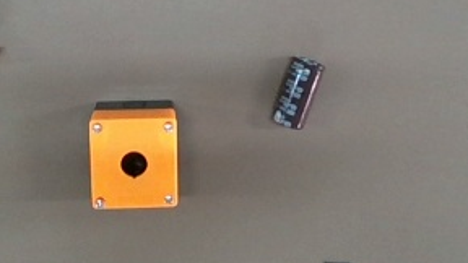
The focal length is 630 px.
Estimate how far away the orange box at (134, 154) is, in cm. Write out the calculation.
True size ~ 7.0 cm
Opposite edges: (91, 156), (176, 154)
Apparent size = sqrt((176 - 91)**2 + (156 - 154)**2) = 85 px
Depth = focal length * true size / apparent size = 630 * 7.0 / 85 = 51.9 cm
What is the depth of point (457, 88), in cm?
59.5
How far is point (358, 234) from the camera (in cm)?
61.6
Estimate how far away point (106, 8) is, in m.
0.56
